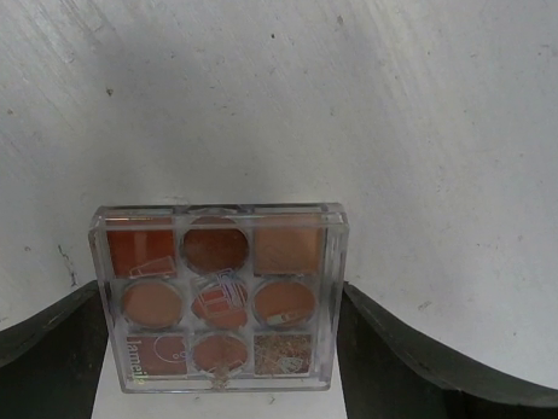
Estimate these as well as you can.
(1) What's the depth to the spot at pixel (449, 188), in centimeters? A rough figure will do.
Solution: Approx. 14 centimetres
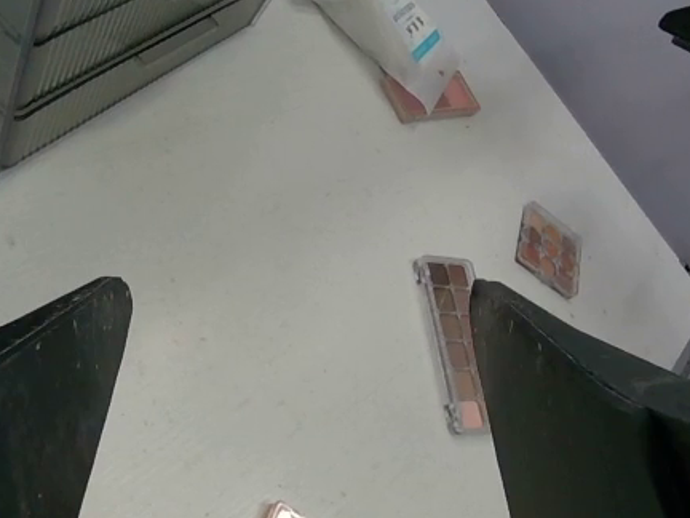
(2) What's the depth to the spot at pixel (310, 389), in centimeters? A rough figure will do.
Solution: Approx. 39 centimetres
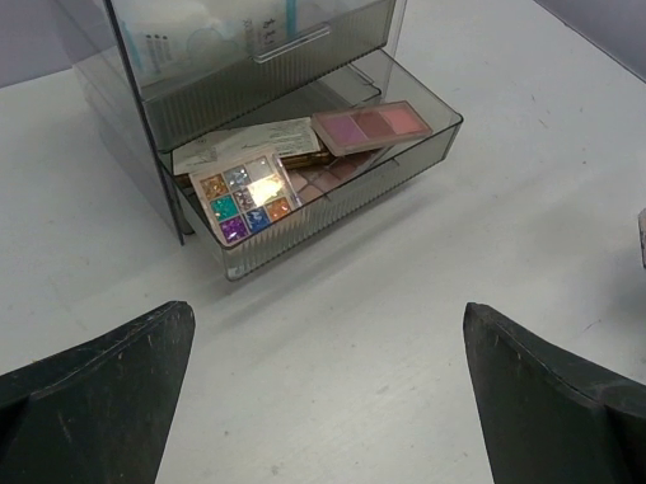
(3) What's the depth to the spot at pixel (639, 99), in centimeters? A rough figure will do.
Solution: Approx. 62 centimetres
